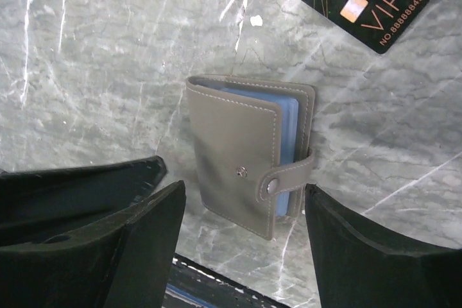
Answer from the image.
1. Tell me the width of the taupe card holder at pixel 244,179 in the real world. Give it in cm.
8.2 centimetres
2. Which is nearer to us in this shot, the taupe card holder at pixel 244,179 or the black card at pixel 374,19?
the black card
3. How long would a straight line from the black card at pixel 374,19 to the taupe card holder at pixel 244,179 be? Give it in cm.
11.5 centimetres
